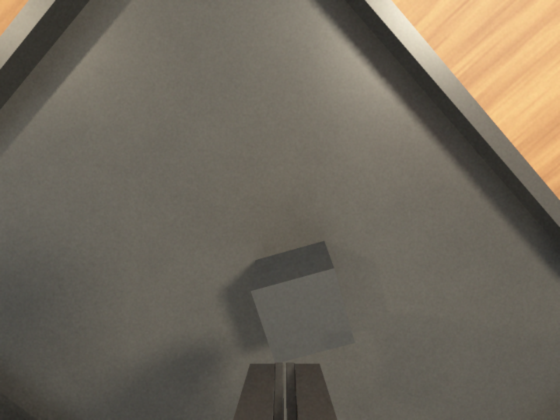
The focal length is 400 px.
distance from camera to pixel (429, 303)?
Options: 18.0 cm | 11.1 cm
18.0 cm
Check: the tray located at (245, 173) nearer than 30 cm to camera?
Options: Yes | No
Yes
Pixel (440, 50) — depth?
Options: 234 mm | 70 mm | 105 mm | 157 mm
157 mm
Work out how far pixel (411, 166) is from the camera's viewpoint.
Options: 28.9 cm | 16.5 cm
16.5 cm
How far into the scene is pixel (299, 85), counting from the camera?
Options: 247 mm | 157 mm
157 mm
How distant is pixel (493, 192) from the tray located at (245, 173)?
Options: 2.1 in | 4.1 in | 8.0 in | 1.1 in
4.1 in
